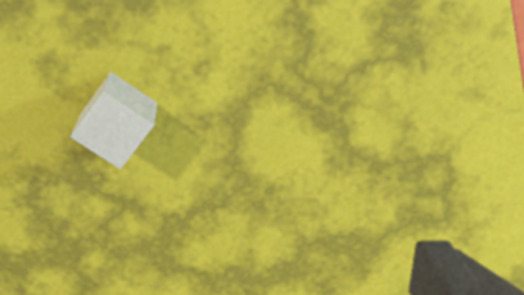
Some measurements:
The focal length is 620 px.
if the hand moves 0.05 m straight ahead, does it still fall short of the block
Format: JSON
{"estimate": true}
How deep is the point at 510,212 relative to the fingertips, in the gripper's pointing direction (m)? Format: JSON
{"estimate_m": 0.131}
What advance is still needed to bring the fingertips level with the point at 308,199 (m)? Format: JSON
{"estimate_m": 0.132}
